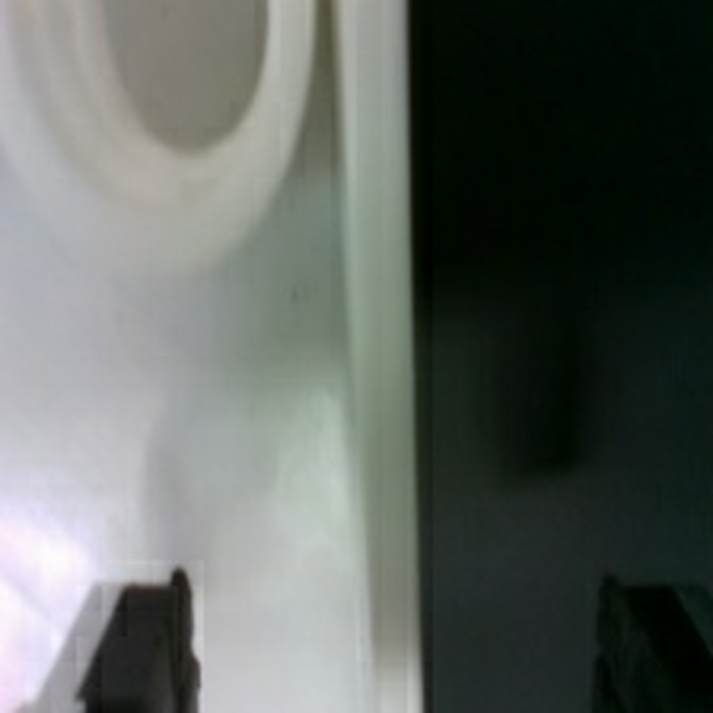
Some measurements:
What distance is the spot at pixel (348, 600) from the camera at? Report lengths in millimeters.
The camera is 99 millimeters from the spot at pixel (348, 600).

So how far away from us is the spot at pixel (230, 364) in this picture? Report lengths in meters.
That's 0.087 meters.

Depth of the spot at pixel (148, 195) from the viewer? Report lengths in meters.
It's roughly 0.080 meters from the lens.

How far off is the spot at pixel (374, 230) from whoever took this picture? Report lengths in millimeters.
The depth is 85 millimeters.

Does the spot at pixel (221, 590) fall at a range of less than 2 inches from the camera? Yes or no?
No

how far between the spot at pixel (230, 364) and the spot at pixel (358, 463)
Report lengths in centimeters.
2.5 centimeters

